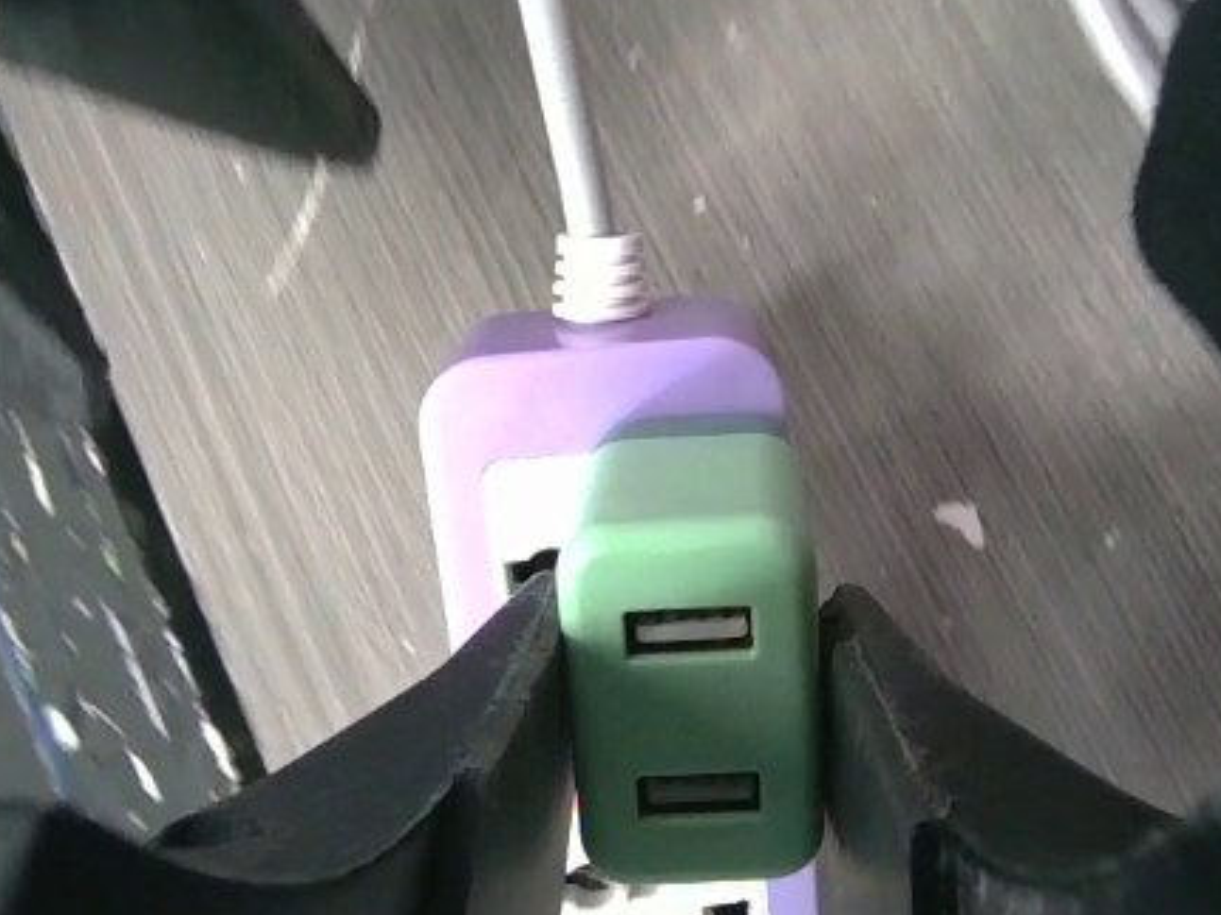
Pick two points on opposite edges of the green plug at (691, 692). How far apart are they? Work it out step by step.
Real size ≈ 4.7 cm
Edge pixels: (678, 438), (702, 879)
Apparent size = √((702 - 678)² + (879 - 438)²) = 442 px
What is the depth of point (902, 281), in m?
0.23
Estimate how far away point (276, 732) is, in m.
0.31
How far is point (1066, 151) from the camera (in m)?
0.22
